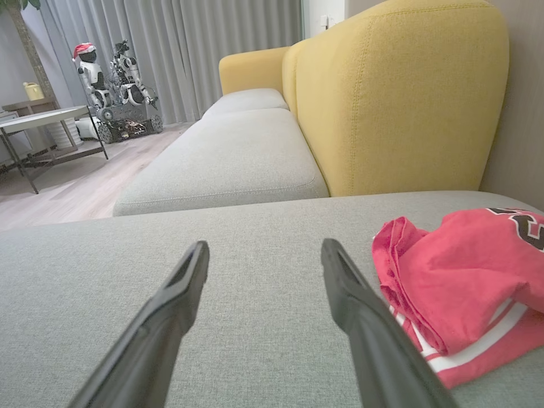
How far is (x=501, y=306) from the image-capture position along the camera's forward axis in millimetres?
217

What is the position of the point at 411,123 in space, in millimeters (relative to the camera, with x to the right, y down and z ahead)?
(263, -152, 547)

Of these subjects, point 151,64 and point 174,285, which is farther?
point 151,64

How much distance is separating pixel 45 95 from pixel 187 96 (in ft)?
5.074

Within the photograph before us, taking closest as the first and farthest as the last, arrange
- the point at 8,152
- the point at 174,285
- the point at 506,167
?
the point at 174,285, the point at 506,167, the point at 8,152

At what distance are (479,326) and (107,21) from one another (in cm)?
440.1

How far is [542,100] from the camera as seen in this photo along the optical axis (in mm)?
484

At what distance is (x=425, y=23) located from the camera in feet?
1.623

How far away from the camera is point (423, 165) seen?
58.2cm

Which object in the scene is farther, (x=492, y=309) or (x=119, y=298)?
(x=119, y=298)

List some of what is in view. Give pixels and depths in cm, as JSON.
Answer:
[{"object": "crumpled red garment", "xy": [487, 271], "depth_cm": 23.2}, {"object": "grey seat cushion", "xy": [67, 271], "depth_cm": 36.3}, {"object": "table", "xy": [28, 122], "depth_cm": 176.7}, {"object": "yellow backrest", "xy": [396, 96], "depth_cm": 53.0}]

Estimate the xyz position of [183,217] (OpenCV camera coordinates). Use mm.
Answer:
(-158, 25, 487)

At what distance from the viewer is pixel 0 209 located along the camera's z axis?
1.678 meters

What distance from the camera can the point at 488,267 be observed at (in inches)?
9.62

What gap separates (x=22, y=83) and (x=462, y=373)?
13.539ft

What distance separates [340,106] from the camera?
598 millimetres

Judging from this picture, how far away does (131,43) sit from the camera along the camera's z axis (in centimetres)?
343.6

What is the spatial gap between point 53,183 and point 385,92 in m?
2.382
